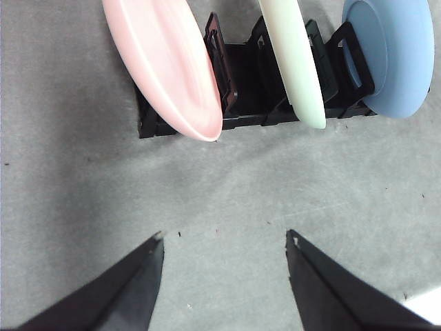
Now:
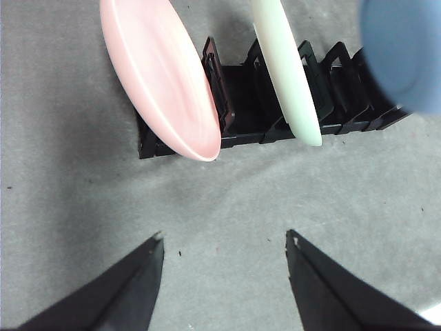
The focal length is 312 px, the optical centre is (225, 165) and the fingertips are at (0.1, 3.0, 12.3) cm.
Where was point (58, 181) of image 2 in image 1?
[57, 158]
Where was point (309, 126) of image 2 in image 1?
[313, 107]
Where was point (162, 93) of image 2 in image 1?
[163, 70]
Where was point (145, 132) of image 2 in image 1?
[145, 110]
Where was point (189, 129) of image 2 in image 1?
[191, 108]
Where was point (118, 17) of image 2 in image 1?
out of view
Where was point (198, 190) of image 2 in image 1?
[198, 172]
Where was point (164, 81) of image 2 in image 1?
[165, 57]
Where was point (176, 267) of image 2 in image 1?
[175, 248]
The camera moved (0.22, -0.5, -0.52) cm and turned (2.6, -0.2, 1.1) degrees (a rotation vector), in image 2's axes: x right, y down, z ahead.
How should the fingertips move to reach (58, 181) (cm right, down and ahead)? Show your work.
Same point in image 1: (57, 158)
Lens distortion: small
Without the rotation = (57, 158) rotated by (-2.6, 0.2, -1.1) degrees = (58, 175)
Parallax in y = 175 - 181 = -6 px, too small to triangulate
Depth: about 32.6 cm
Right of the camera: about -17.3 cm
Down from the camera: about 1.6 cm
From the fingertips = (right, down, depth) - fingertips = (-17.3, 1.6, 32.6) - (0.1, 3.0, 12.3) = (-17.4, -1.4, 20.3) cm
Would the fingertips close on that exact spot? no
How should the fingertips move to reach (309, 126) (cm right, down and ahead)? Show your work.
Same point in image 1: (313, 107)
Lens distortion: small
Without the rotation = (313, 107) rotated by (-2.6, 0.2, -1.1) degrees = (313, 120)
Parallax in y = 120 - 126 = -6 px, too small to triangulate
Depth: about 31.9 cm
Right of the camera = (x - centre x) * depth / focal length = (309 - 225) * 31.9 / 312 = 8.6 cm
Down from the camera = (y - centre y) * depth / focal length = (126 - 165) * 31.9 / 312 = -4.0 cm
From the fingertips = (right, down, depth) - fingertips = (8.6, -4.0, 31.9) - (0.1, 3.0, 12.3) = (8.5, -7.0, 19.6) cm
Would the fingertips close on that exact spot? no
